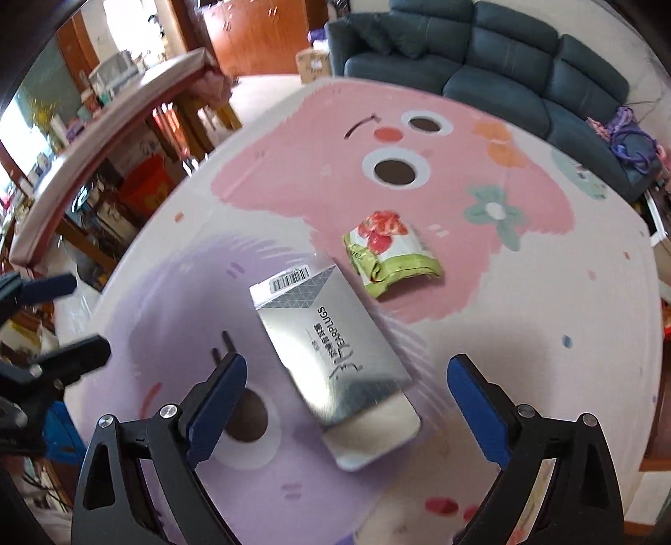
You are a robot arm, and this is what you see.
Could you work out the distance between point (370, 209) and the crumpled snack wrapper @ (389, 251)? Answer in a sentence.
Answer: A straight line from point (370, 209) to the crumpled snack wrapper @ (389, 251) would be 5.5 cm long.
I need the depth offset of point (342, 261) relative to point (232, 371), please. Answer in a sentence.
Answer: The difference in camera distance, point (342, 261) minus point (232, 371), is 8.8 cm.
The crumpled snack wrapper @ (389, 251): more than 29 cm from the lens or not?
Answer: No.
